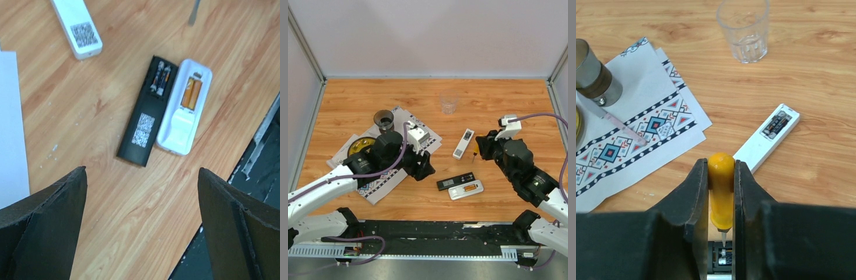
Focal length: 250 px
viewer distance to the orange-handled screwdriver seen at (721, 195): 5.7 in
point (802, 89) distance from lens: 15.9 in
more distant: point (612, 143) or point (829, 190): point (612, 143)
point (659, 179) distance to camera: 16.0 in
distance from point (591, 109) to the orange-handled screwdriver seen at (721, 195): 17.6 in
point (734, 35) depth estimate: 15.3 in
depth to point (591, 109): 19.7 in
